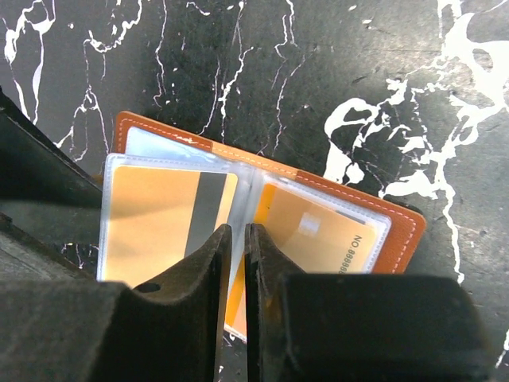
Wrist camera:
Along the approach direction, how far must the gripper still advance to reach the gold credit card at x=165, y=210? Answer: About 0.007 m along the axis.
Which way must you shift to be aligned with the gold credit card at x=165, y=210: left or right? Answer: Confirmed: left.
